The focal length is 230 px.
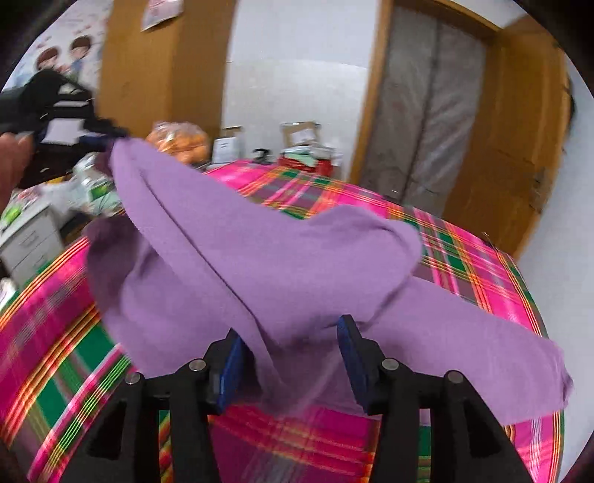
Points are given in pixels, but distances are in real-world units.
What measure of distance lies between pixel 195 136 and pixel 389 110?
1.288 m

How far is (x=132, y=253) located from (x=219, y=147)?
139.3cm

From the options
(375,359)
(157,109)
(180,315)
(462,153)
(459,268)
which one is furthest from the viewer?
(462,153)

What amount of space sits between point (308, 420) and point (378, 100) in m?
1.742

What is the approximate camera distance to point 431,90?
104.8 cm

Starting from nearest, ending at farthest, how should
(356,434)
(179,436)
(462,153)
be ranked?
(179,436)
(356,434)
(462,153)

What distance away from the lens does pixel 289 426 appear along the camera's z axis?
0.120 metres

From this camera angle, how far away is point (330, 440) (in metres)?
0.112

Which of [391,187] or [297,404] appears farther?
[391,187]

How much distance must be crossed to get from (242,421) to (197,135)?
104.4 centimetres

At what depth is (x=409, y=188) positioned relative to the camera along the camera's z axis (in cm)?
154.9

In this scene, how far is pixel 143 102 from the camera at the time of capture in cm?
81.1

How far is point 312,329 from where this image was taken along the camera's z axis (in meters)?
0.143

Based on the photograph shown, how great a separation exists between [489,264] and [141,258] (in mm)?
547

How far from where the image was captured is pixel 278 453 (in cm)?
10.5

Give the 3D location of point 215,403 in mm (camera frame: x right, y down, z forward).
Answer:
(-26, 48, 61)

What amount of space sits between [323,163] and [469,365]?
119.1 cm

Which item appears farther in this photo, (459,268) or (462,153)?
(462,153)

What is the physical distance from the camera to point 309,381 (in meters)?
0.134

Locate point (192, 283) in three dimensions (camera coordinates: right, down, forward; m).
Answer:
(-0.055, 0.013, 0.113)

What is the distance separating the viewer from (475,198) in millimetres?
1002

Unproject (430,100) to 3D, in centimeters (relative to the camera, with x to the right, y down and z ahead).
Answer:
(95.9, -113.1, 109.7)
